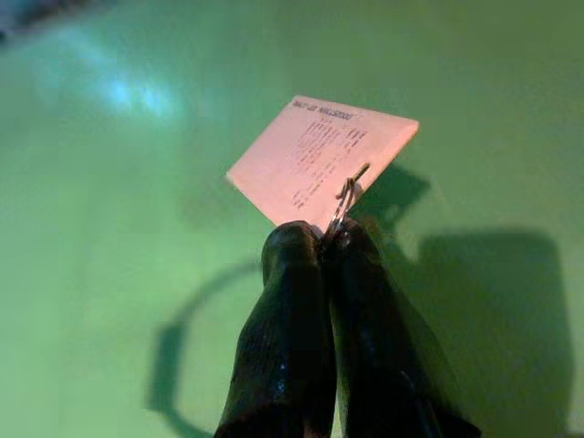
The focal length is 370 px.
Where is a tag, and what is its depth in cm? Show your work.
Location: (293, 172)
Edges: (266, 216), (361, 108)
Size in the image = √((361 − 266)² + (216 − 108)²) = 144 px
Actual size ≈ 5.1 cm
Distance = focal length × actual size ÷ size in the image = 370 × 5.1 ÷ 144 = 13.1 cm
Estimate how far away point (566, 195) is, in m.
0.135
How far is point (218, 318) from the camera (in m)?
0.152
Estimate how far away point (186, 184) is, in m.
0.195
